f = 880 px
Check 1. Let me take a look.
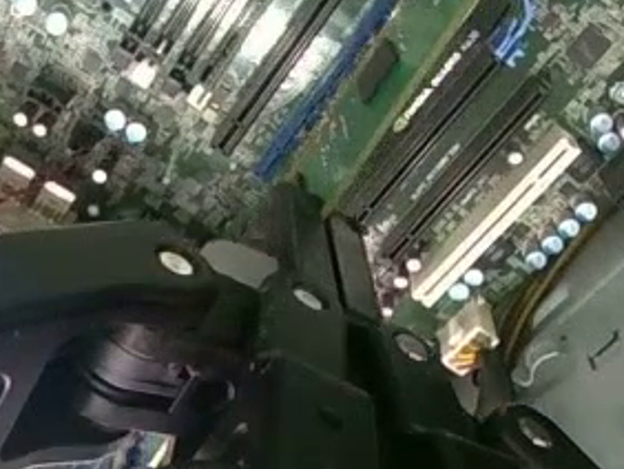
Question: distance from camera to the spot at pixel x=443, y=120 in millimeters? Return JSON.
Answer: {"result_mm": 332}

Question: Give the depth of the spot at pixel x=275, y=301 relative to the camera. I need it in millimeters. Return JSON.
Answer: {"result_mm": 125}

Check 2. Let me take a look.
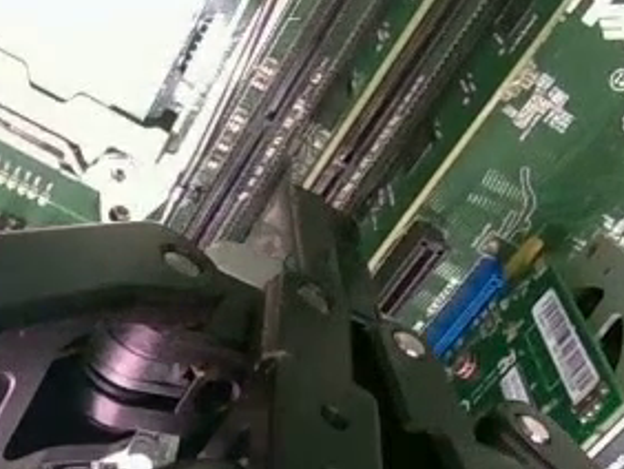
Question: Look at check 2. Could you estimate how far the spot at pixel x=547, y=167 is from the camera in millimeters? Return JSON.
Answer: {"result_mm": 211}

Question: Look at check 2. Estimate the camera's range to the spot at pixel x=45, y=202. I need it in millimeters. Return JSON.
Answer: {"result_mm": 214}

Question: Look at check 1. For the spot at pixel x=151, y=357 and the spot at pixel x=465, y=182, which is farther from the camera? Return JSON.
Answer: {"result": "spot at pixel x=465, y=182"}

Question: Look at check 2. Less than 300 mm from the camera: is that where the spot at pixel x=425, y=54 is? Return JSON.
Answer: {"result": true}

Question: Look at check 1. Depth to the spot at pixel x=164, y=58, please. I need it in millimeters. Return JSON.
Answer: {"result_mm": 324}

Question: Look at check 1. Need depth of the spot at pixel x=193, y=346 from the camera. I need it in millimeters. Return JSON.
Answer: {"result_mm": 115}

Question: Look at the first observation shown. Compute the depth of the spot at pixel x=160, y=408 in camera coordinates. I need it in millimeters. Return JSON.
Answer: {"result_mm": 113}

